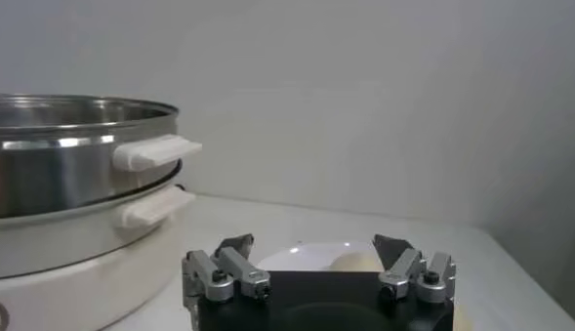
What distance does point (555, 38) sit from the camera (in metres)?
0.507

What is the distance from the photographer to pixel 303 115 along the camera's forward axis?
63.9 centimetres

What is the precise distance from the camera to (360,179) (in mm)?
647

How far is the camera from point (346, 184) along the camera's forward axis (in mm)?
656

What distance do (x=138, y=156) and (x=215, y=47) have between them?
0.426m

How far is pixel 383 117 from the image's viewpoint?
60.4 cm

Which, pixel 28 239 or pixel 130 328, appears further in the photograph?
pixel 130 328

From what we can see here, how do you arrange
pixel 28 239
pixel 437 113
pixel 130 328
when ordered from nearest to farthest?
pixel 28 239 < pixel 130 328 < pixel 437 113

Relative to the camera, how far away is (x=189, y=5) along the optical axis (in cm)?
64.0

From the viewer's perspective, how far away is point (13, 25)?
73.6 cm

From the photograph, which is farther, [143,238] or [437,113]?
[437,113]

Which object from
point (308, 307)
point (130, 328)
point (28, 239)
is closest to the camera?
point (308, 307)

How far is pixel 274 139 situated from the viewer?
0.665 metres

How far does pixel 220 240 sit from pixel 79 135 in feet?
0.981

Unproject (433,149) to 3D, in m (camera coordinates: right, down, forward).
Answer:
(0.280, -0.030, 0.599)

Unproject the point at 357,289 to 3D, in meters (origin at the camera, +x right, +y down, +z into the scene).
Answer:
(0.034, 0.059, 0.151)

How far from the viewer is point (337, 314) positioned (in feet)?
0.432

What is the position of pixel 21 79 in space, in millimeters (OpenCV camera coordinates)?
(-621, -201, 766)

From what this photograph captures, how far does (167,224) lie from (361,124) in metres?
0.399

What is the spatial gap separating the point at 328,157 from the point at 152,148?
405mm

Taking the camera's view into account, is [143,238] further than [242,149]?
No

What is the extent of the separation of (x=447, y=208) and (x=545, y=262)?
0.743ft

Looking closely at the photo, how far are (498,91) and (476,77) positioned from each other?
4.5 centimetres
